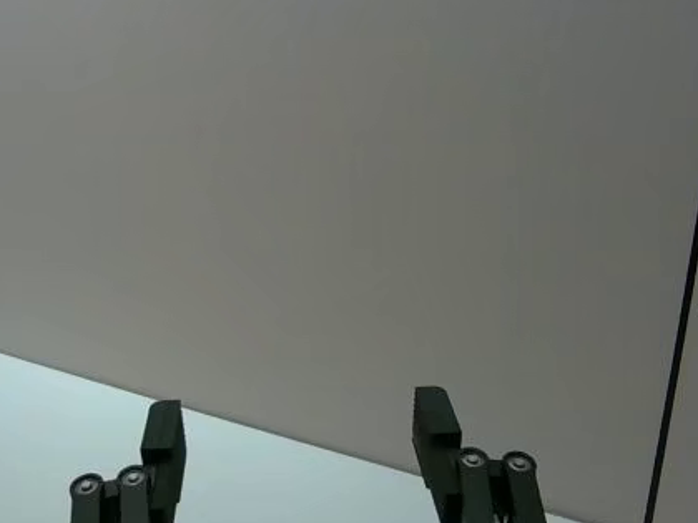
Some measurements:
Tell me how far into the scene pixel 379,412 sits, measured from the camera. Answer in meters. 0.497
What's the range from the camera to pixel 354,165, in meters? 0.440
What is the distance between the camera and pixel 107,47, in meters? 0.482
What distance separates pixel 313,210 from the camera, in meters? 0.464
